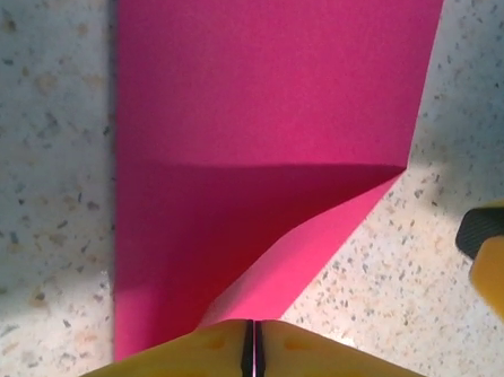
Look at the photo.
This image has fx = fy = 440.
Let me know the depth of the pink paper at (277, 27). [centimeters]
10.5 cm
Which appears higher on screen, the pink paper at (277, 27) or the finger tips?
the pink paper at (277, 27)
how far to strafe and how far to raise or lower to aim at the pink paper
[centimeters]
0.5 cm right and 5.7 cm up
